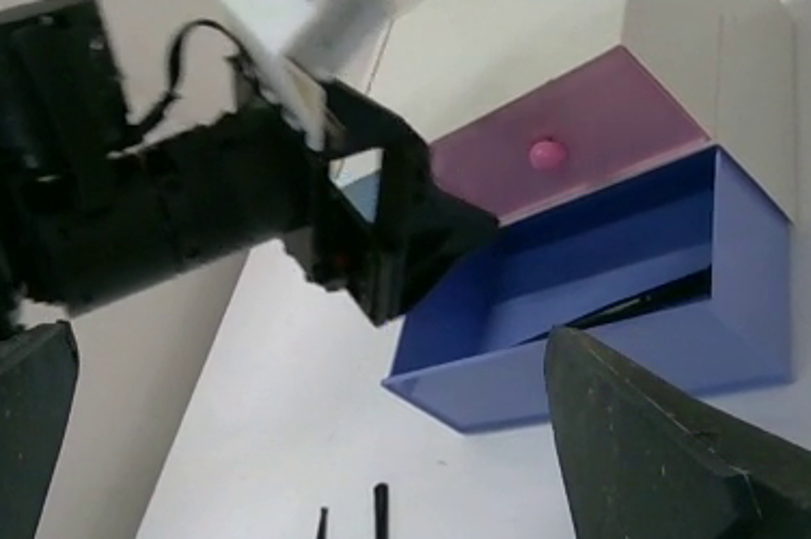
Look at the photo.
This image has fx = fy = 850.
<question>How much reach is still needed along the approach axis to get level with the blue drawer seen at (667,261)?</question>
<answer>~9.3 inches.</answer>
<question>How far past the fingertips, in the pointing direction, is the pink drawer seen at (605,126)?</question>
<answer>~9.4 inches.</answer>
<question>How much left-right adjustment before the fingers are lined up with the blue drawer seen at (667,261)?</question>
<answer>Right 7.9 inches.</answer>
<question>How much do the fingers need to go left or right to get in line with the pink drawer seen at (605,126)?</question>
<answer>Right 5.5 inches.</answer>
